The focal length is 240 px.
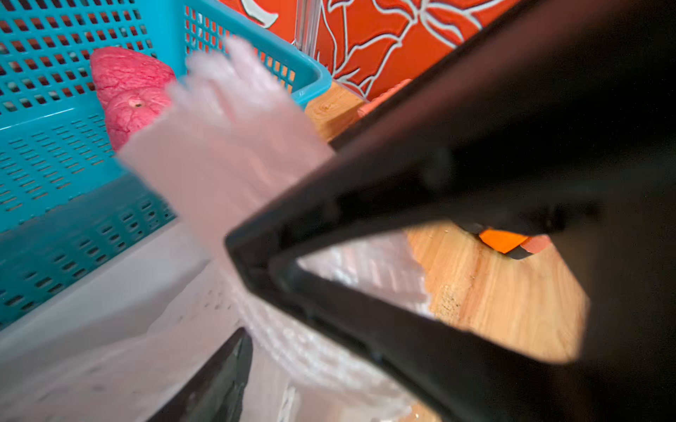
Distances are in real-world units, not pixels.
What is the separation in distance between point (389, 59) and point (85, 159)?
0.466 meters

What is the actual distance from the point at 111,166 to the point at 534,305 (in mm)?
459

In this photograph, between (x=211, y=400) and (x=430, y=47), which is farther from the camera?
(x=430, y=47)

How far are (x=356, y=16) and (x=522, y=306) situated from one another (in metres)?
0.508

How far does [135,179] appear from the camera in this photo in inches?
4.70

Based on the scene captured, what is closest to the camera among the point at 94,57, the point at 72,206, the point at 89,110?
the point at 72,206

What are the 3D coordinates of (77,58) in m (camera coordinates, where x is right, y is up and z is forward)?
(-0.276, 0.142, 0.246)

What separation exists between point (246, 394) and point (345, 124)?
0.334 meters

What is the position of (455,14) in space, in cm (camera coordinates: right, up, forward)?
(17.7, 27.9, 37.1)

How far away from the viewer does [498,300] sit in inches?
10.07

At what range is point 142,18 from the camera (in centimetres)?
27.3

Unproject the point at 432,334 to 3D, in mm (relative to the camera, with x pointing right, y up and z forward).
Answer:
(21, -28, 53)

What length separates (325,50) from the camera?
520 mm

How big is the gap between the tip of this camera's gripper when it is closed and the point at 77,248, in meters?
0.134

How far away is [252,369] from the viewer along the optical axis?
0.164m

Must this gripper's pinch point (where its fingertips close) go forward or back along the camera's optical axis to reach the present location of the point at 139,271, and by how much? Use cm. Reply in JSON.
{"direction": "forward", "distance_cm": 4.0}

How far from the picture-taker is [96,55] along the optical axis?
0.724 feet

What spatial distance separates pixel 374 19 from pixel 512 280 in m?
0.456

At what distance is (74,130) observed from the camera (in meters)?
0.240

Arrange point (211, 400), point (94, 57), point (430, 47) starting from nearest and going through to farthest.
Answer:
1. point (211, 400)
2. point (94, 57)
3. point (430, 47)

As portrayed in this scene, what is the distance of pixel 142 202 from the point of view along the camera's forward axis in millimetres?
128

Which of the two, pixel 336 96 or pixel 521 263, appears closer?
pixel 521 263

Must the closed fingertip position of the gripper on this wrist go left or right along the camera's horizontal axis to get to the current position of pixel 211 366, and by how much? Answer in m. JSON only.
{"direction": "left", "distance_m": 0.040}

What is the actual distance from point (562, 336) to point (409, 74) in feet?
1.408

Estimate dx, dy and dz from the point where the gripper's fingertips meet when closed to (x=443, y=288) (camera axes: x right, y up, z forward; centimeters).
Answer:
(10.6, -3.2, 15.2)

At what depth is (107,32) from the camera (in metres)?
0.254
